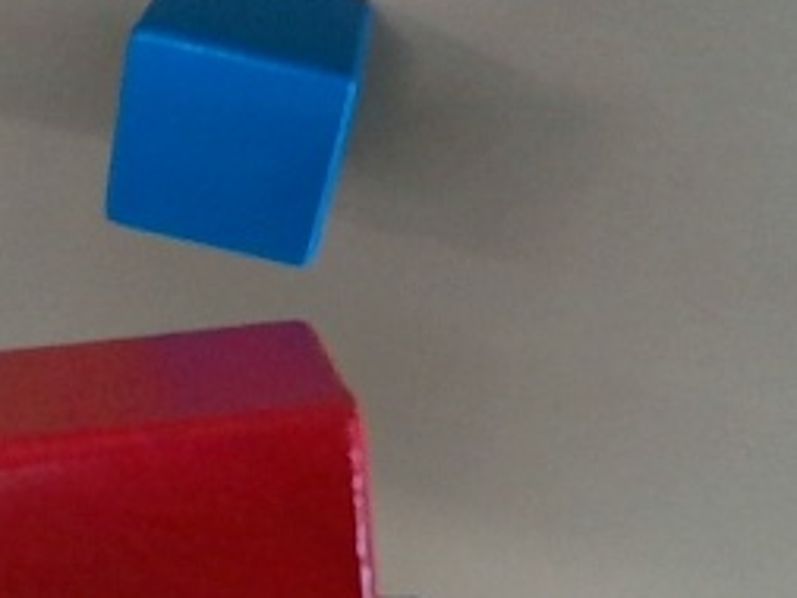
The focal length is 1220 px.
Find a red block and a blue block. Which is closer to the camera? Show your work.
Red block: pixel (130, 520), depth ≈ 12.9 cm
Blue block: pixel (240, 80), depth ≈ 25.8 cm
Compare the depths: 12.9 < 25.8
Closer to the camera: red block
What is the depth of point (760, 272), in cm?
31.3
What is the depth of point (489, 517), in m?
0.367
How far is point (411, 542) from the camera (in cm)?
37.7
